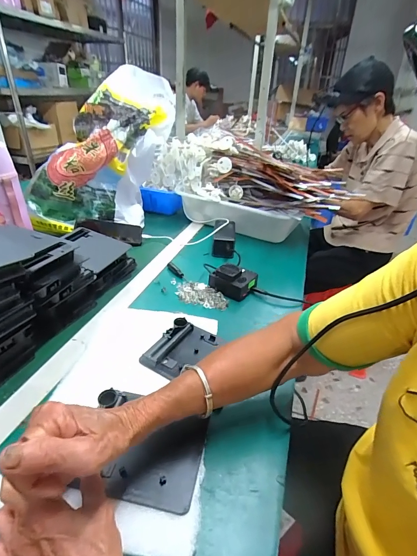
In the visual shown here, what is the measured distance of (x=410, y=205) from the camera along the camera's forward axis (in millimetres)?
1123

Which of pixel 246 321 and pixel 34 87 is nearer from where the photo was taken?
pixel 246 321

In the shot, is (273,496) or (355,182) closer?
(273,496)

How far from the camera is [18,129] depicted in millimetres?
1928

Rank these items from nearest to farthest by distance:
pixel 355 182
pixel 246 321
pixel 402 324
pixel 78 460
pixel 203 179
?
pixel 78 460 < pixel 402 324 < pixel 246 321 < pixel 203 179 < pixel 355 182

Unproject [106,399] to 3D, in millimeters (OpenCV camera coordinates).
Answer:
(-121, 144, 373)

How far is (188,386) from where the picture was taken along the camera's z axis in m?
0.316

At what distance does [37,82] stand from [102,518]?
2.339 metres

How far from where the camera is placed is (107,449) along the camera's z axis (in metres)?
0.248

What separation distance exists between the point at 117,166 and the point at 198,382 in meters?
0.664

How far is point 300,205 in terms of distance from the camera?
0.759 m

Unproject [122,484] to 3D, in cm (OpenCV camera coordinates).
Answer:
(-8.5, 20.4, 31.1)

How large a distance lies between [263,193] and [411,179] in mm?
587

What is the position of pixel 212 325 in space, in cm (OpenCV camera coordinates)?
(0.7, 8.1, 53.1)

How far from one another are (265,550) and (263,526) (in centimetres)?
1.8

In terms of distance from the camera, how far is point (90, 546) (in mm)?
230

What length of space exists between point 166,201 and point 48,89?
1650 millimetres

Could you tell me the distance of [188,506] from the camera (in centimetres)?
29.5

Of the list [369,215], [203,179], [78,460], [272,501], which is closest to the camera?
[78,460]

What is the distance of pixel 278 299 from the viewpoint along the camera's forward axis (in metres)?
0.608

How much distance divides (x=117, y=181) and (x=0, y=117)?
1.599 meters

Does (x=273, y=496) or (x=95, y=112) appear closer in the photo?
(x=273, y=496)

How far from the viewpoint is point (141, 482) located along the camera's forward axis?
0.314 m
